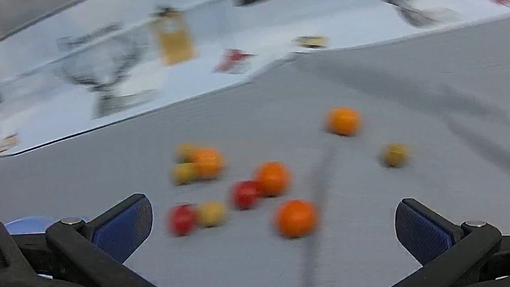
Prompt: Before I do anything, I need to know how wide the orange located at (x=296, y=219) is. Roughly is fine.
Response: 4 cm

Prompt: What's the distance from my viewpoint to the small yellow fruit located at (x=212, y=212)? Roughly is fine.
Response: 38 cm

